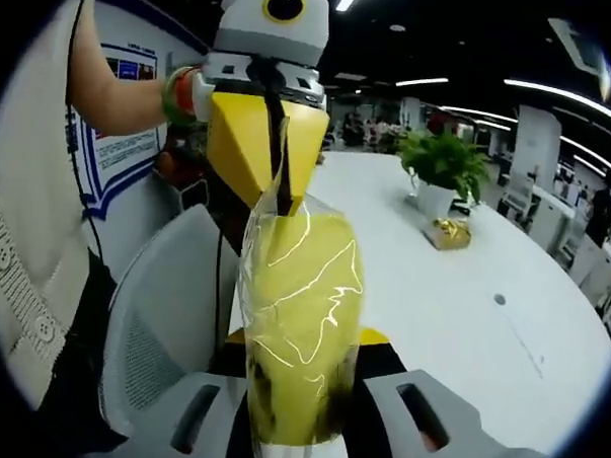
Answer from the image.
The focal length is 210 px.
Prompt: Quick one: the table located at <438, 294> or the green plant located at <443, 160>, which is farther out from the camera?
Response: the green plant

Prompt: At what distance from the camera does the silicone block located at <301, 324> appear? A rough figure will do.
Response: 6 cm

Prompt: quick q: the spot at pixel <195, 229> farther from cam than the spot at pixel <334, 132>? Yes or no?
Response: no

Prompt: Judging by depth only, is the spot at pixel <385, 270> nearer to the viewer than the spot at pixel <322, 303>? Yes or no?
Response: no

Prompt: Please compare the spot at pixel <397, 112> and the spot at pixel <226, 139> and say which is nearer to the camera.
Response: the spot at pixel <226, 139>

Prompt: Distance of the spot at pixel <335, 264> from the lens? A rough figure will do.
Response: 7 cm

